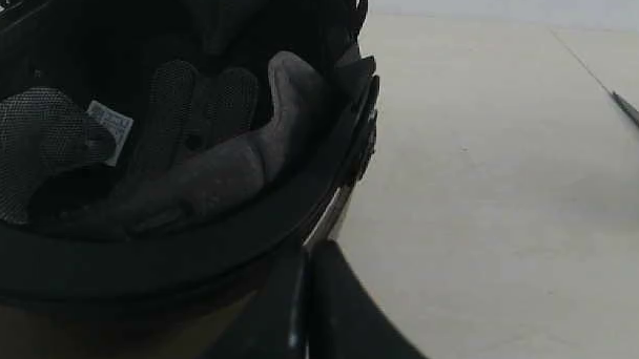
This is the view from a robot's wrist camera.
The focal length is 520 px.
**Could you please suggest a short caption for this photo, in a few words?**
Upturned helmet showing its padded interior

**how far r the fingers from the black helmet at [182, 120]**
266 mm, roughly.

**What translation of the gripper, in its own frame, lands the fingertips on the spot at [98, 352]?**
Go 110 mm left, 124 mm down and 114 mm forward.

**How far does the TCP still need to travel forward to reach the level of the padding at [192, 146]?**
Around 234 mm to go.

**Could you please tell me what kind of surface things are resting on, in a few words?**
A plain, pale flat surface

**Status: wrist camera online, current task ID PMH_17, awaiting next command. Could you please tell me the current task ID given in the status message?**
PMH_17

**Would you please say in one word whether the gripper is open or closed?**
Closed

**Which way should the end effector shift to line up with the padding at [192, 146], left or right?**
left

